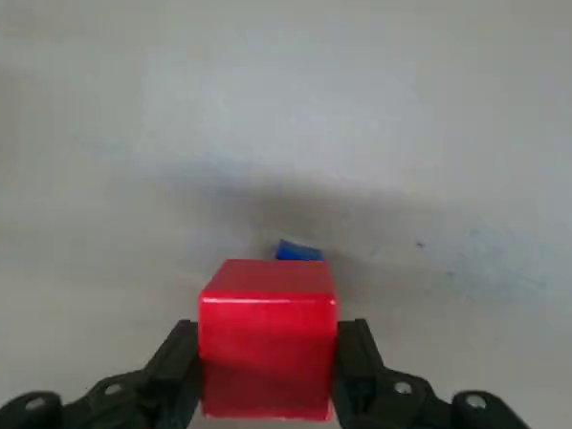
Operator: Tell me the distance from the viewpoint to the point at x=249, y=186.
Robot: Maybe 25.8 centimetres.
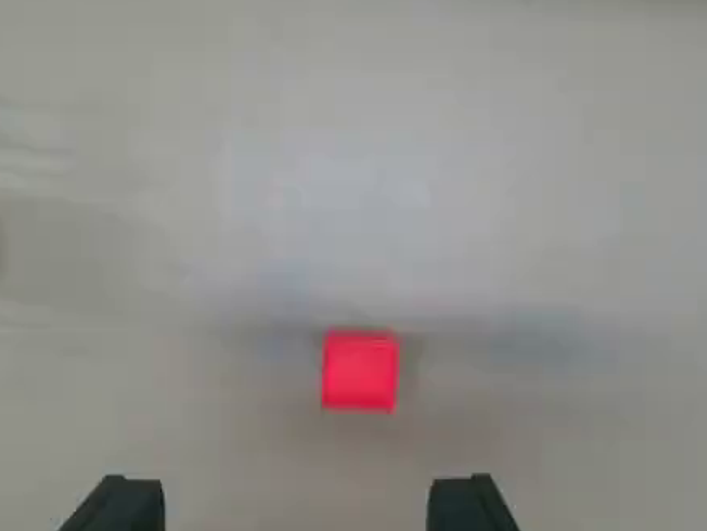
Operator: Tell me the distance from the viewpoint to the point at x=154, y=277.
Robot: Maybe 52.1 centimetres.
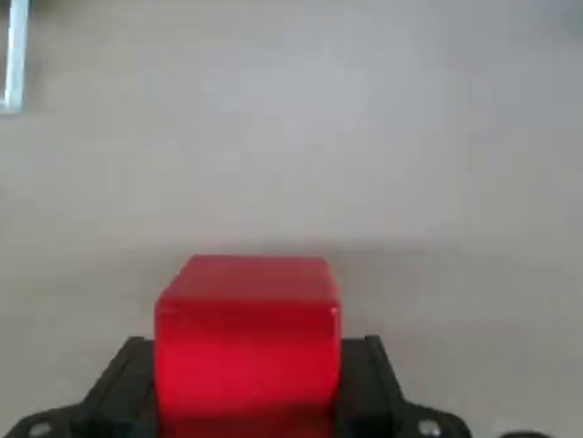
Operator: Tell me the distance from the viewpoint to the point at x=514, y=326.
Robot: Maybe 29.4 centimetres.
